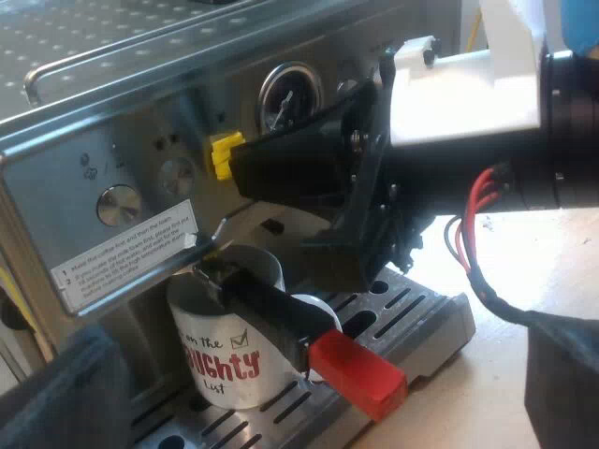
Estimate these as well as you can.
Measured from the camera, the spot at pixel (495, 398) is 47.5 centimeters away.
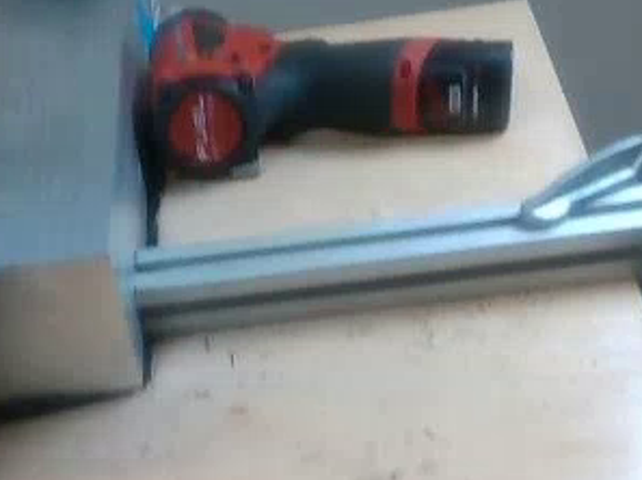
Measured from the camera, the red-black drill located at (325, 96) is 70.6 centimeters away.
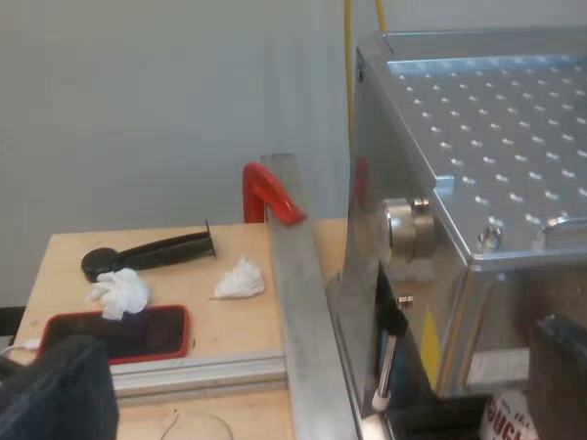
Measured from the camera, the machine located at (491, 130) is 34.2 centimeters away.
